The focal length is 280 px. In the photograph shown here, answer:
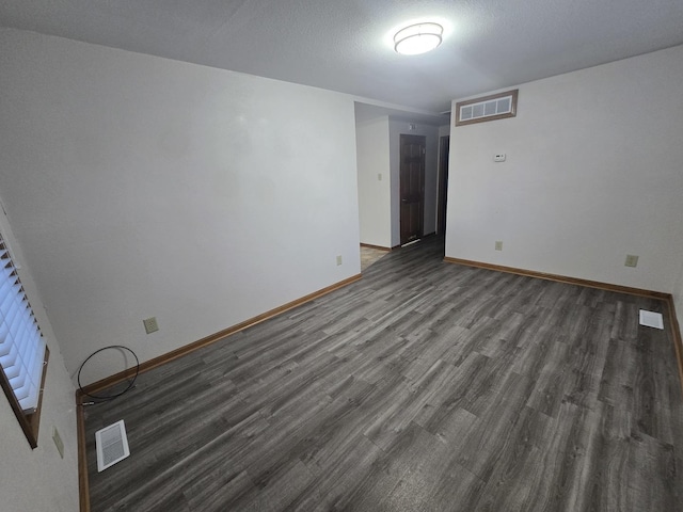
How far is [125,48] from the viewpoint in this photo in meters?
1.91

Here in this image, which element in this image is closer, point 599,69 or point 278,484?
point 278,484

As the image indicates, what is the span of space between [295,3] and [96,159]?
1606mm

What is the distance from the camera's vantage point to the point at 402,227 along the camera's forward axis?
17.5ft

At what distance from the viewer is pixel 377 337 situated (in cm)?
254

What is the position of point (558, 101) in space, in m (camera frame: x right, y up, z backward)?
(2.38, 1.69, -3.11)

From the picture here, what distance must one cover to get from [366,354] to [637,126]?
339 centimetres

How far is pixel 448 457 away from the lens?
145 cm

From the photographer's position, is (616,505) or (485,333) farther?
(485,333)

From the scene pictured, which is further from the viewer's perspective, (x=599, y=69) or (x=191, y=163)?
(x=599, y=69)

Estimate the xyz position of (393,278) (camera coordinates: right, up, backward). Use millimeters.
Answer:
(710, -315, -3889)

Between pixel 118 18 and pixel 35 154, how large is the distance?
937 millimetres

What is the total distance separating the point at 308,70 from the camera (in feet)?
8.25

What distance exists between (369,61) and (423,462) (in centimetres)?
283

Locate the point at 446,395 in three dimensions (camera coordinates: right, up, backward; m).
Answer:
(0.69, -0.91, -1.85)

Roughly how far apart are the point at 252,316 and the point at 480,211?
3.31 meters

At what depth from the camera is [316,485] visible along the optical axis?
1.36m

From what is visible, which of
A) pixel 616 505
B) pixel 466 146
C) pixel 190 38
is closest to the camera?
pixel 616 505

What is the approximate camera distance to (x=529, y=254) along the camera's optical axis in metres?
3.67

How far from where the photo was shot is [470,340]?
2.40m

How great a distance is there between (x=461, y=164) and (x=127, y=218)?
3.92 metres

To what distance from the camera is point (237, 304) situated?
108 inches

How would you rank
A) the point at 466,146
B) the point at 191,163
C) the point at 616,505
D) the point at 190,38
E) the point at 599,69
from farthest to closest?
1. the point at 466,146
2. the point at 599,69
3. the point at 191,163
4. the point at 190,38
5. the point at 616,505
